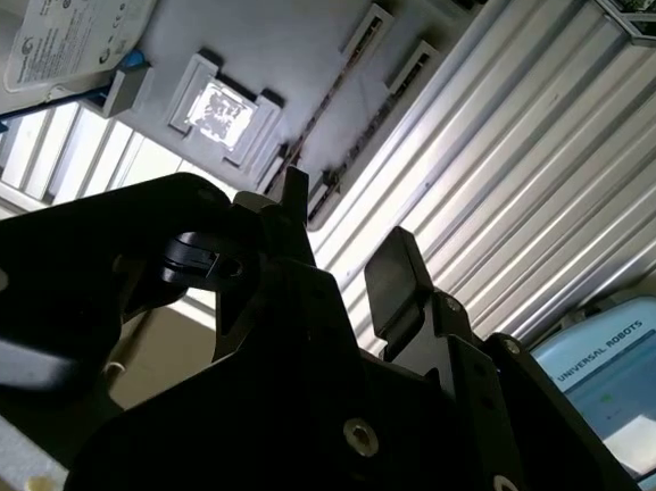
Please report the distance between the lens and the point at (375, 14).
1: 0.256 metres 2: 1.466 metres 3: 0.458 metres 4: 0.820 metres
1

Please report the distance between the lens and the point at (414, 293).
1: 0.320 metres 2: 0.200 metres 3: 0.126 metres 4: 0.079 metres
3

Please report the distance between the lens and the point at (467, 323).
1: 0.224 metres 2: 0.118 metres
2

Please report the distance between the lens and the point at (35, 409).
1: 0.099 metres 2: 0.161 metres 3: 0.038 metres 4: 0.061 metres
4

Please report the distance between the lens and the point at (317, 196).
1: 0.311 metres 2: 0.642 metres
1

Please report the distance between the lens and the point at (291, 64).
1: 0.076 metres 2: 0.149 metres 3: 0.290 metres
3

